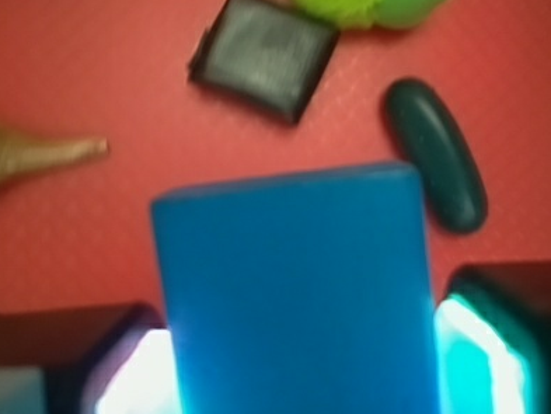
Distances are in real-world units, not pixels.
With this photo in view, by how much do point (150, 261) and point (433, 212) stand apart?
0.126 meters

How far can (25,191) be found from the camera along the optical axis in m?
0.202

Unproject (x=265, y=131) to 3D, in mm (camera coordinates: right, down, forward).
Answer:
(-4, -33, 199)

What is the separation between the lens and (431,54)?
0.643 ft

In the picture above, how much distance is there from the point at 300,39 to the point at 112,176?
0.323ft

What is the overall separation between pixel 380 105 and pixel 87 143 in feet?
0.413

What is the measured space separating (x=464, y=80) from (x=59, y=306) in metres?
0.205

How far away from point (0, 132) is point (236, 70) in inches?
3.86

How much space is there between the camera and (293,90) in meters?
0.174

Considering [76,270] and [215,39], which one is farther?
[76,270]

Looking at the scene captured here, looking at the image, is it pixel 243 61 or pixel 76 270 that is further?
pixel 76 270

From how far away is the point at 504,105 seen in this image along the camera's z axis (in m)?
0.198

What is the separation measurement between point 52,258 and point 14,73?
0.081 meters

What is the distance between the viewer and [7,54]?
0.644 feet

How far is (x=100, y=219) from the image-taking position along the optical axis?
203 millimetres

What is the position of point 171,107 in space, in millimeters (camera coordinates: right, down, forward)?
(-45, -42, 198)

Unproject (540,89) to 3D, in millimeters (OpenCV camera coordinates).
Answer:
(120, -53, 197)

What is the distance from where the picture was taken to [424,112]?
181mm

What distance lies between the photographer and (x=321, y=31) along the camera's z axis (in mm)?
171

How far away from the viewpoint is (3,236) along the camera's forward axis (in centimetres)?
20.4
